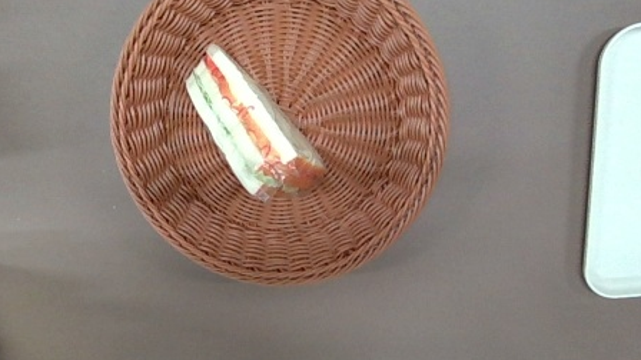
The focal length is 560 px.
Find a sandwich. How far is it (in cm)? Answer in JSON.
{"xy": [251, 126], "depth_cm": 43.3}
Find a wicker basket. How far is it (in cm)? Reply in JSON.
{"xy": [399, 57], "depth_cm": 47.9}
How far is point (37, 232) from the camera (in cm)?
58.0
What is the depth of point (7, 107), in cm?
54.0
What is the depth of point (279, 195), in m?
0.546
